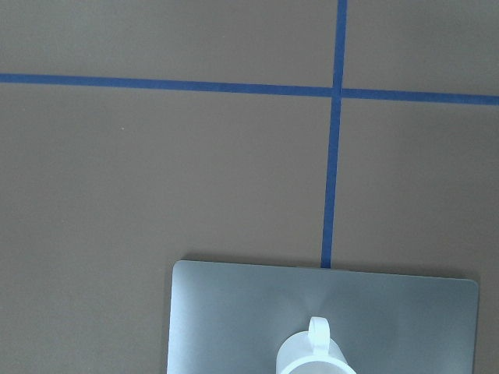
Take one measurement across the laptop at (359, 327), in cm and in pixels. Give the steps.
Physical size ≈ 30.8 cm
Opposite edges: (170, 316), (476, 335)
Size in the image = √((476 − 170)² + (335 − 316)²) = 307 px
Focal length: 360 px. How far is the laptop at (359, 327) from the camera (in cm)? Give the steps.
Depth = focal length × physical size / size in the image = 360 × 30.8 / 307 = 36.1 cm
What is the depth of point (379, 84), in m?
0.370
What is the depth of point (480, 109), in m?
0.365
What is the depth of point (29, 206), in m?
0.393
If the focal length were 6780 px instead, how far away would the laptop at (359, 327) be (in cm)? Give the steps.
Depth = focal length × physical size / size in the image = 6780 × 30.8 / 307 = 680.2 cm
